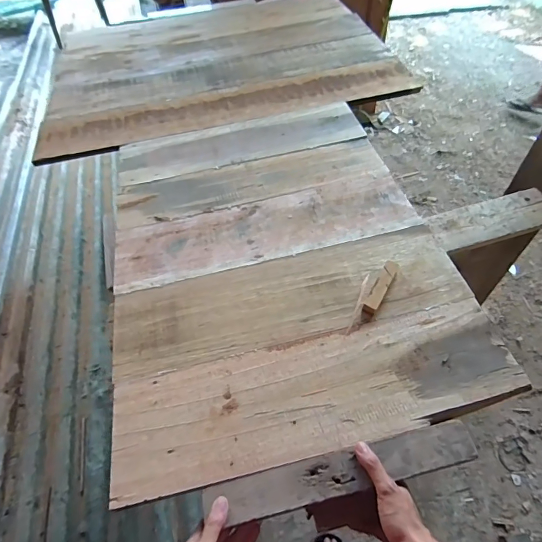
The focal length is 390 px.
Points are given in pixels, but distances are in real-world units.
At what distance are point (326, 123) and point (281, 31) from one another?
620 mm

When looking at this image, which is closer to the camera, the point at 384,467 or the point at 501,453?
the point at 384,467

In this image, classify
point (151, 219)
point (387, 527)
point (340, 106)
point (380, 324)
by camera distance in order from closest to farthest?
point (387, 527), point (380, 324), point (151, 219), point (340, 106)

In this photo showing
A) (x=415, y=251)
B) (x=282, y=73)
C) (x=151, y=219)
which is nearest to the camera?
(x=415, y=251)

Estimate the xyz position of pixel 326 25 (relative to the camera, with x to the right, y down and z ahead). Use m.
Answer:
(0.215, -0.959, 1.428)

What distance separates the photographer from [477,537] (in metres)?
1.282

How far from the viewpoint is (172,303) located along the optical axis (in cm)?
77.4

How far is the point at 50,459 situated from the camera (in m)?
1.203

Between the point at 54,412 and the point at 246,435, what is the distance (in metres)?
0.930

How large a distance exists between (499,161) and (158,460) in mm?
2298

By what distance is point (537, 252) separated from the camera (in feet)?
5.809

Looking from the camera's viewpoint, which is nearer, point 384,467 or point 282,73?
point 384,467

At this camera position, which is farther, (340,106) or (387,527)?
(340,106)

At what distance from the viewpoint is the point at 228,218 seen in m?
0.892

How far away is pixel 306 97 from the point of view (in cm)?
114.9

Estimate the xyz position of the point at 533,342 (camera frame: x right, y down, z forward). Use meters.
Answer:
(1.021, 0.268, 1.551)

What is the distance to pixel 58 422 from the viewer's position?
1.263 m

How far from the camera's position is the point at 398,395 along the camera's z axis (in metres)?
0.648

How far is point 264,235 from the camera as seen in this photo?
2.800 feet

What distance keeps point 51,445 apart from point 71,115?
0.997 meters

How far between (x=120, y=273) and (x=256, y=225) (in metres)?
0.306

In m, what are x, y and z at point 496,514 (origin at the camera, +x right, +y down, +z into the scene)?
(0.707, 0.752, 1.303)

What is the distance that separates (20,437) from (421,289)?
122.8 centimetres
